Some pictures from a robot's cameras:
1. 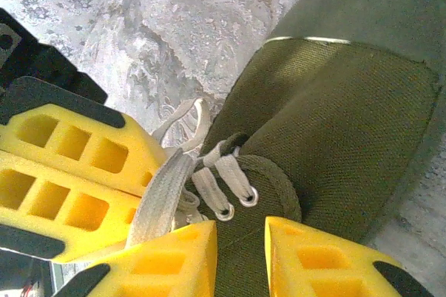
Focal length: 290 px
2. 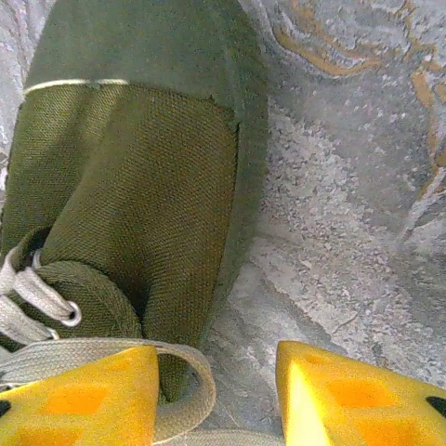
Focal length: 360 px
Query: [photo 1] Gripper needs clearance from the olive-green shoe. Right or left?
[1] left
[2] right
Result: [1] left
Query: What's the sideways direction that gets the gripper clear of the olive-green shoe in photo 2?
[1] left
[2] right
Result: [2] right
